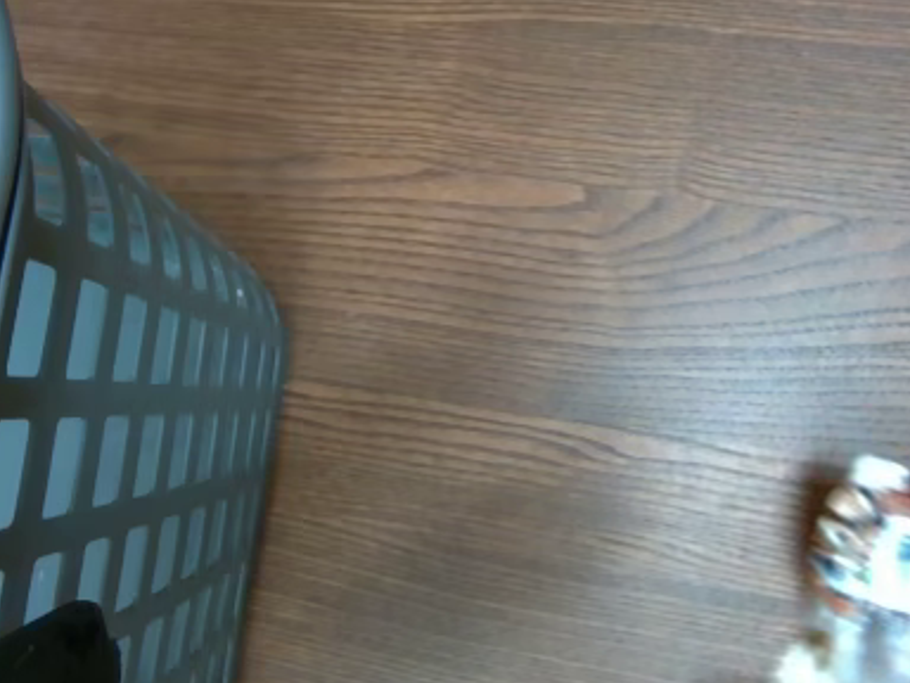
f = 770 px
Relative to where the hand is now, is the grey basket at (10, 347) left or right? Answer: For the grey basket at (10, 347), it's left.
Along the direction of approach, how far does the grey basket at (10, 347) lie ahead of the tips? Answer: About 8.1 cm, forward only.
